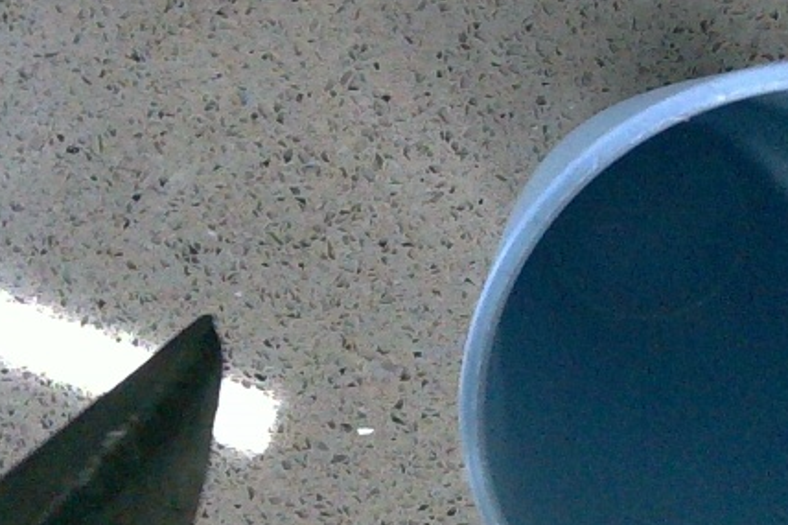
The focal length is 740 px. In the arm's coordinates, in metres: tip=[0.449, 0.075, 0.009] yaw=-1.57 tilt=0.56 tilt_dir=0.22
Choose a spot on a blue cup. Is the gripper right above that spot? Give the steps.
Blue cup: pixel (720, 170)
Where the gripper would land: (496, 340)
Gap right in the image: about 0.051 m
Gap up in the image: about 0.028 m
Image right, in the arm's axes = (cos(yaw), sin(yaw)) = (cos(-1.57), sin(-1.57)) = (0.001, -1.000)
Image up, in the arm's axes = (-sin(yaw), cos(yaw)) = (1.000, 0.001)
Move = gap right * image right + gap up * image up = 0.051 * (0.001, -1.000) + 0.028 * (1.000, 0.001) = (0.028, -0.051) m
Target = tip + move = (0.449, 0.075) + (0.028, -0.051) = (0.477, 0.024) m
Length of the move = sqrt(0.028^2 + (-0.051)^2) = 0.058 m
Lined up (within 0.02 m)? 0.058 >= 0.02, so no
